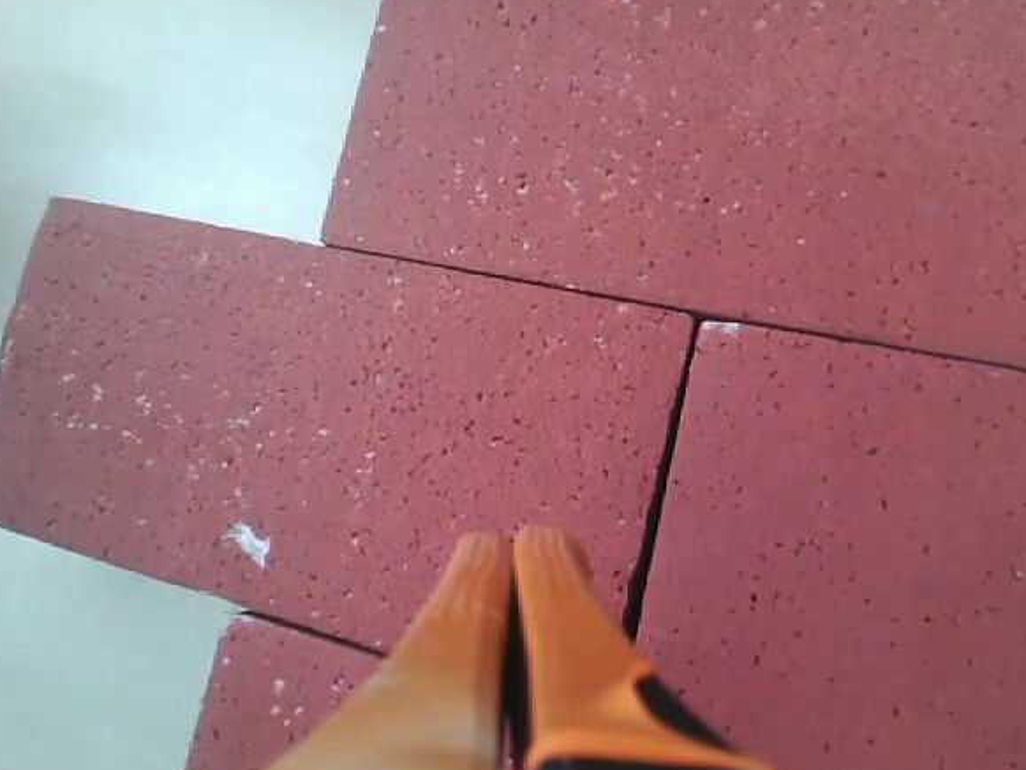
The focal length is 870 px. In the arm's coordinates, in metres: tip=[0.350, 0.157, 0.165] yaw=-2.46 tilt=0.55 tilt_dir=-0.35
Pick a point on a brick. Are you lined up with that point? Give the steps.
Brick: at (866, 596)
Spot straight below the gripper: (649, 527)
Error right in the picture ≈ 0.057 m
Error up in the picture ≈ -0.015 m
Picture right, in the arm's axes = (cos(yaw), sin(yaw)) = (cos(-2.46), sin(-2.46)) = (-0.777, -0.630)
Picture up, in the arm's axes = (-sin(yaw), cos(yaw)) = (0.630, -0.777)
Move = error right × picture right + error up × picture up = 0.057 × (-0.777, -0.630) + (-0.015) × (0.630, -0.777) = (-0.054, -0.024) m
Target = tip + move = (0.350, 0.157) + (-0.054, -0.024) = (0.296, 0.133) m
Distance to move = √((-0.054)² + (-0.024)²) = 0.059 m
Lined up (within 0.02 m)? 0.059 ≥ 0.02, so no
